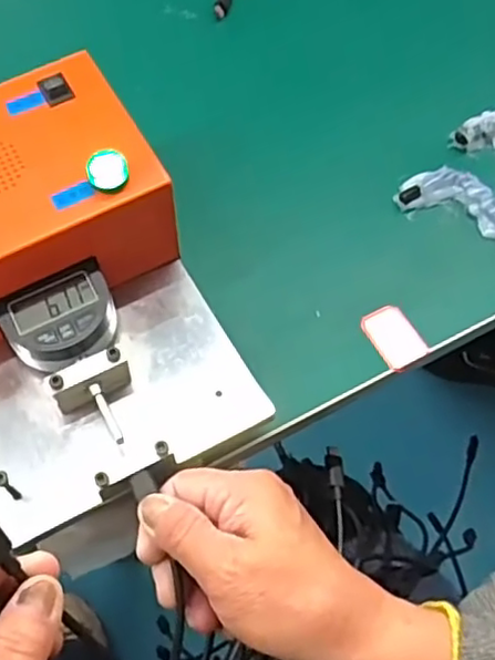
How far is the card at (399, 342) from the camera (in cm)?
38.0
